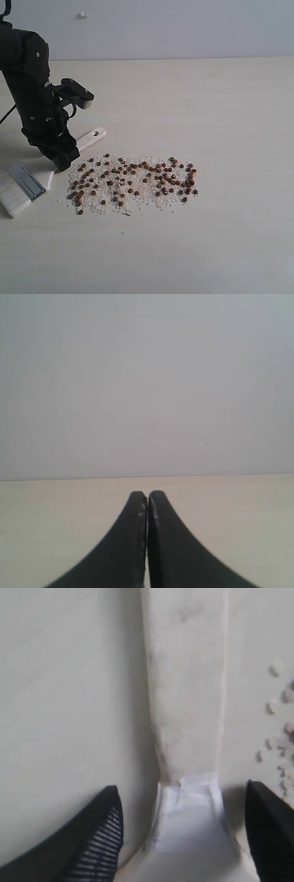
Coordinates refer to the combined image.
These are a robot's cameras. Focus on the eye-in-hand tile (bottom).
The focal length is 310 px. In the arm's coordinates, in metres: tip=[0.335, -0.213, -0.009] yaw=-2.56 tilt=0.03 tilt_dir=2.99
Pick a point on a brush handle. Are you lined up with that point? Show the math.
Brush handle: pixel (184, 701)
Where the gripper would land: (184, 806)
Gap right in the picture ≈ -0.001 m
Gap up in the picture ≈ 0.044 m
Picture right, in the arm's axes = (cos(yaw), sin(yaw)) = (cos(-2.56), sin(-2.56)) = (-0.836, -0.549)
Picture up, in the arm's axes = (-sin(yaw), cos(yaw)) = (0.549, -0.836)
Move = gap right × picture right + gap up × picture up = -0.001 × (-0.836, -0.549) + 0.044 × (0.549, -0.836) = (0.025, -0.036) m
Goal = tip + move = (0.335, -0.213) + (0.025, -0.036) = (0.360, -0.249) m
Length of the move = √(0.025² + (-0.036)²) = 0.044 m
Lined up (within 0.02 m)? 0.044 ≥ 0.02, so no
